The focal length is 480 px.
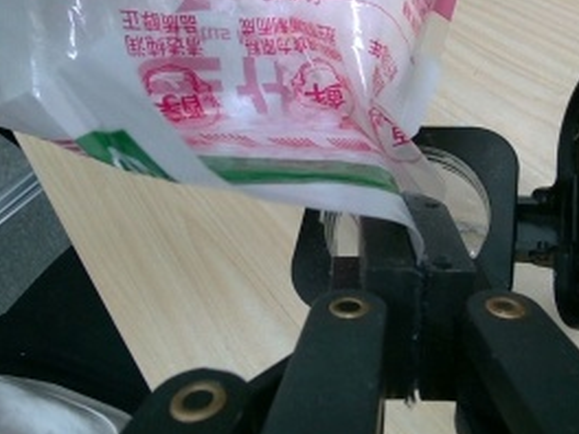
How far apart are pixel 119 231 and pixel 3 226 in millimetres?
1132

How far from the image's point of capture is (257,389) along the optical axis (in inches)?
2.55

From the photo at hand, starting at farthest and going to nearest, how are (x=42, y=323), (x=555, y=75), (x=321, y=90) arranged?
(x=42, y=323) > (x=555, y=75) > (x=321, y=90)

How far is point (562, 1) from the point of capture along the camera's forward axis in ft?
0.879

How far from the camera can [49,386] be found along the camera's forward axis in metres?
0.351

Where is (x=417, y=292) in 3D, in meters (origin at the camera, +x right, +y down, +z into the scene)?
(0.022, 0.013, 0.081)

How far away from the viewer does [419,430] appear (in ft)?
0.672

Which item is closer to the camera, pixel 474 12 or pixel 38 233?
pixel 474 12

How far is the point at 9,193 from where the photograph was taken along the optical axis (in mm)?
1326

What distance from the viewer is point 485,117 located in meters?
0.255

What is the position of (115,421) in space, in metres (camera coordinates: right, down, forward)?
(-0.104, 0.125, 0.311)

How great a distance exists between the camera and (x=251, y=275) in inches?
10.64

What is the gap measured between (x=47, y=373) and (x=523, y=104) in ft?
1.222

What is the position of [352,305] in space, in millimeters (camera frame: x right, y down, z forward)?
(10, 14, 77)

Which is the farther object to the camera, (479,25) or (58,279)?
(58,279)

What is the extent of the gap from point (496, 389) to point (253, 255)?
0.724 feet

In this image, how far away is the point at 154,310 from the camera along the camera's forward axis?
28.5 cm

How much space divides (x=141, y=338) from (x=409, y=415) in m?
0.153

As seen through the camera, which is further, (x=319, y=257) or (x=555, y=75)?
(x=555, y=75)

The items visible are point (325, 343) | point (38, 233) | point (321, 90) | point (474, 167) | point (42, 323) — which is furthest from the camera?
point (38, 233)

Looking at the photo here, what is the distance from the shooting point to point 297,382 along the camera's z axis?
60 mm

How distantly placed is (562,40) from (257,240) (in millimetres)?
213

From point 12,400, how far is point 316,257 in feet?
0.859
